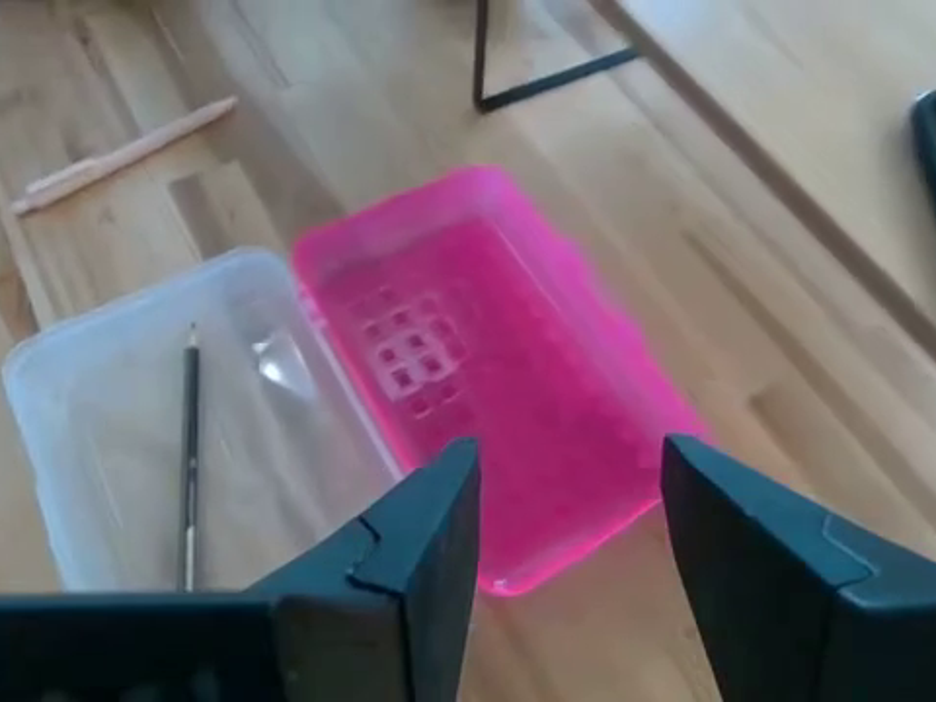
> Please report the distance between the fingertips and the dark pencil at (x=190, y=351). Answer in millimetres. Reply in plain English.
294 mm in a straight line.
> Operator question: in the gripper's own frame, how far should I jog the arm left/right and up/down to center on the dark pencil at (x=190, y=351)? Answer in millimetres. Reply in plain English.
Go 186 mm left and 61 mm down.
